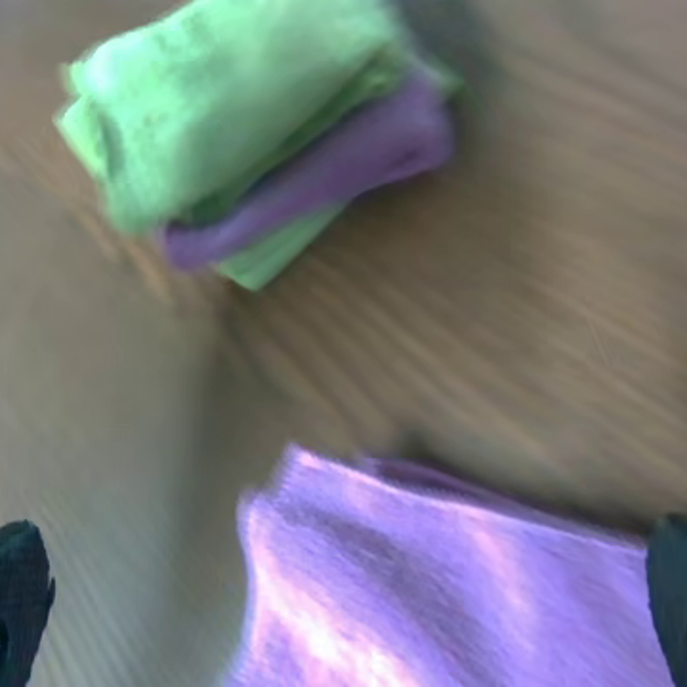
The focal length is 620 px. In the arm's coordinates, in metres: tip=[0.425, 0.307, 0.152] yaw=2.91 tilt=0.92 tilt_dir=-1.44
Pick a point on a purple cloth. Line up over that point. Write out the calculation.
Purple cloth: at (424, 584)
Where the gripper would land: (494, 590)
Error right in the image ≈ -0.021 m
Error up in the image ≈ 0.002 m
Image right, in the arm's axes = (cos(yaw), sin(yaw)) = (cos(2.91), sin(2.91)) = (-0.973, 0.230)
Image up, in the arm's axes = (-sin(yaw), cos(yaw)) = (-0.230, -0.973)
Move = error right × image right + error up × image up = -0.021 × (-0.973, 0.230) + 0.002 × (-0.230, -0.973) = (0.020, -0.007) m
Target = tip + move = (0.425, 0.307) + (0.020, -0.007) = (0.445, 0.300) m
Distance to move = √(0.020² + (-0.007)²) = 0.021 m
Lined up before moving (within 0.02 m)? 0.021 ≥ 0.02, so no
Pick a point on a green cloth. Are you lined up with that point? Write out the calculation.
Green cloth: at (212, 88)
Where the gripper would land: (494, 590)
Error right in the image ≈ -0.104 m
Error up in the image ≈ 0.217 m
Image right, in the arm's axes = (cos(yaw), sin(yaw)) = (cos(2.91), sin(2.91)) = (-0.973, 0.230)
Image up, in the arm's axes = (-sin(yaw), cos(yaw)) = (-0.230, -0.973)
Move = error right × image right + error up × image up = -0.104 × (-0.973, 0.230) + 0.217 × (-0.230, -0.973) = (0.051, -0.235) m
Target = tip + move = (0.425, 0.307) + (0.051, -0.235) = (0.476, 0.072) m
Distance to move = √(0.051² + (-0.235)²) = 0.240 m
Lined up (within 0.02 m)? 0.240 ≥ 0.02, so no
